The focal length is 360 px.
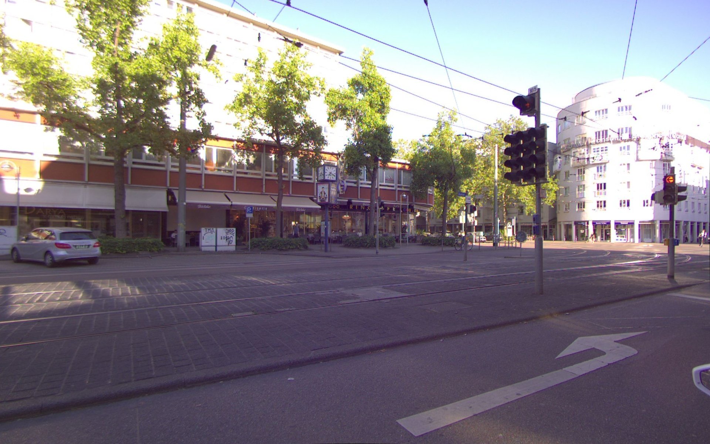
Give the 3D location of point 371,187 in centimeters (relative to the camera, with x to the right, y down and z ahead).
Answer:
(115, -291, 2954)

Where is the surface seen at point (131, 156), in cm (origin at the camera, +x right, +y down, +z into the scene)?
(-1494, -431, 2398)

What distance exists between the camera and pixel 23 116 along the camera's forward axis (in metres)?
20.9

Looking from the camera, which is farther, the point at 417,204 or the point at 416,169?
the point at 417,204

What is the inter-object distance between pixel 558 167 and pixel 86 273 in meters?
72.8

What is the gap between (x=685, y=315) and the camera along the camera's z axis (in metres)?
6.31

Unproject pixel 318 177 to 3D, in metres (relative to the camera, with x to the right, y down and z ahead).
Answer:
(-2.49, -2.93, 23.49)

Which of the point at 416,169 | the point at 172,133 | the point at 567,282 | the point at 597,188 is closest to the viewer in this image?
the point at 567,282

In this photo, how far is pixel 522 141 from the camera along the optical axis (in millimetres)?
7712

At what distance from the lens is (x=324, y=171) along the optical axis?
76.0 feet

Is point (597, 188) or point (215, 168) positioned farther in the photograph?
point (597, 188)

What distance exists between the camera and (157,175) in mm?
24766

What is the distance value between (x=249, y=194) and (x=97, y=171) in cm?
955

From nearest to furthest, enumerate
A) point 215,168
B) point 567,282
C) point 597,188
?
point 567,282, point 215,168, point 597,188

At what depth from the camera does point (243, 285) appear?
8328 mm

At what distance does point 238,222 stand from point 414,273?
2108 centimetres

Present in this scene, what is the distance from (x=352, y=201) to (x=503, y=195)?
49.7 meters

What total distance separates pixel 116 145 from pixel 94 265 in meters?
7.24

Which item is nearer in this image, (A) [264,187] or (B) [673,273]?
(B) [673,273]

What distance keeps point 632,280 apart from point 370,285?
7052mm

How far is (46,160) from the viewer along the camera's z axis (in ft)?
70.6

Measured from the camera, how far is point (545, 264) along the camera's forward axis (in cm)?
1388

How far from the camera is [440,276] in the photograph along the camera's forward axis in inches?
411
